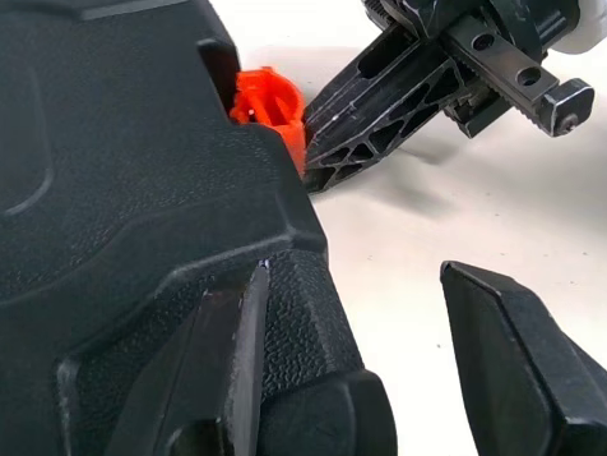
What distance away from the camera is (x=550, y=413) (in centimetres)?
6.1

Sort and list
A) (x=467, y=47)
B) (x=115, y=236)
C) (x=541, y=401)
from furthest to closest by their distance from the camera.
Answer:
(x=467, y=47), (x=115, y=236), (x=541, y=401)

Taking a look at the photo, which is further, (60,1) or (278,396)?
(60,1)

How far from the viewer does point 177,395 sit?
64 millimetres

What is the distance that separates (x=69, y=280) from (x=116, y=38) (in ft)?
0.253

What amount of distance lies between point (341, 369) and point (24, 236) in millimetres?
75

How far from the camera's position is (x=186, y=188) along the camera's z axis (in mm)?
123

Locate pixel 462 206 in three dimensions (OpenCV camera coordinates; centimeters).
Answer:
(5.7, -0.8, 18.2)

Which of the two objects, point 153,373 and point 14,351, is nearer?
point 153,373

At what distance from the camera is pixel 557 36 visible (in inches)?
6.18

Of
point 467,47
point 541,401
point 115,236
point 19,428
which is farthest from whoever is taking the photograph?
point 467,47

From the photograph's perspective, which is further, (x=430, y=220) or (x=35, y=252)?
(x=430, y=220)

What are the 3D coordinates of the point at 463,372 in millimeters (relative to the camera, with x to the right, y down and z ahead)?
(30, 27, 92)

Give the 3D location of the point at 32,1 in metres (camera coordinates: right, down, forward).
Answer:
(-0.084, -0.070, 0.160)

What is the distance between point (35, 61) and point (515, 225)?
160 millimetres

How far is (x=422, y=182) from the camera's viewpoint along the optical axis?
0.619ft

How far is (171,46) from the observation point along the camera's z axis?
0.487 feet

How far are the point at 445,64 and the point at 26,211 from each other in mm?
128

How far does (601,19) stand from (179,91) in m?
0.129

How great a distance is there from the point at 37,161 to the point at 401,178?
0.394ft

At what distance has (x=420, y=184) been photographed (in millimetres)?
188

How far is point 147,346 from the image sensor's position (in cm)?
10.0

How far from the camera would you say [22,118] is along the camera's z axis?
0.417 feet
